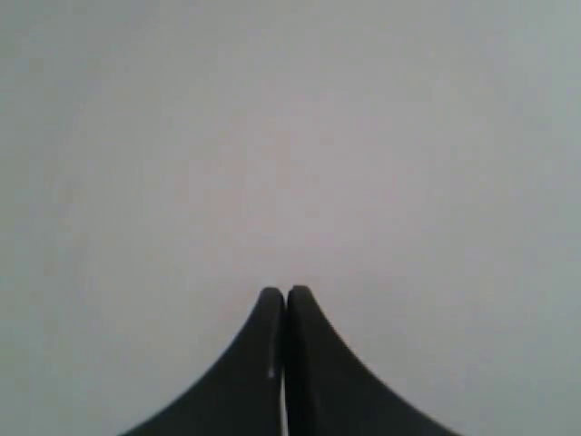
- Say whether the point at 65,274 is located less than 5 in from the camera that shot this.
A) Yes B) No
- B
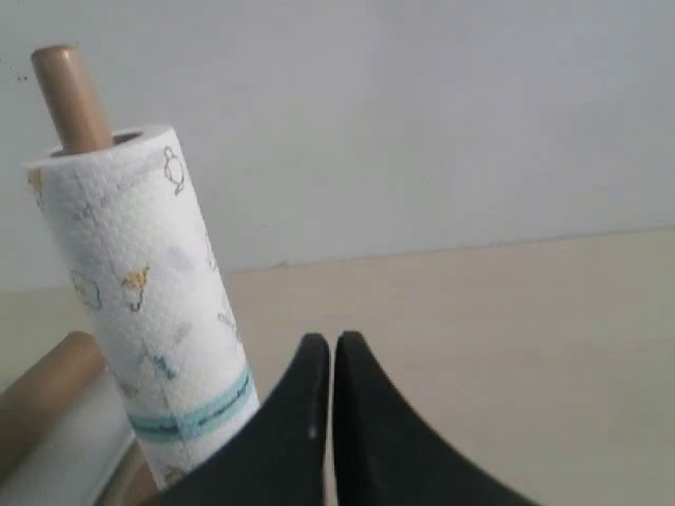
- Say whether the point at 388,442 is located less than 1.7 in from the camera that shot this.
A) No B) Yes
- A
